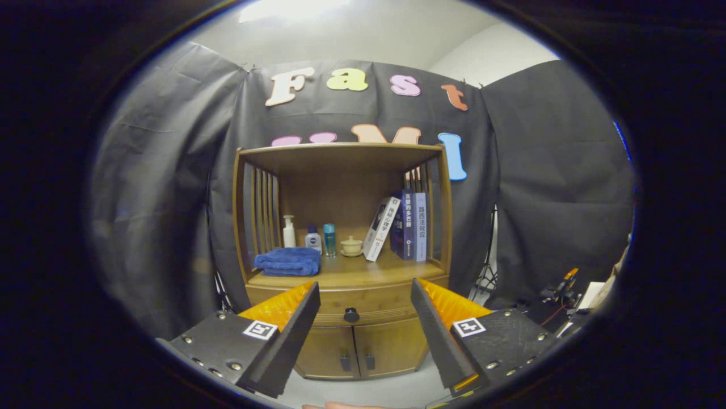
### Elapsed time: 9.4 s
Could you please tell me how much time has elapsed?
9.4 seconds

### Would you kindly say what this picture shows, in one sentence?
It shows a fisheye view of an open gripper facing a wooden cabinet with household items and books on its shelf.

### Quick check: how far is the small pale cup located at (351, 246) from the drawer located at (346, 304)? Roughly is fine.
~11 inches

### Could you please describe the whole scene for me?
A wooden cabinet with an open shelf stands in front of black fabric hung around the walls, with colorful letters fixed above it. The shelf holds a folded blue towel, some bottles, a small pale pot and several books. Two dark gripper jaws with orange parts and black-and-white markers reach in from the bottom of the view.

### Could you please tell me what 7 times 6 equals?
It equals 42.

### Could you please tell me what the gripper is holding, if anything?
The gripper isn't holding anything; its jaws are open and empty.

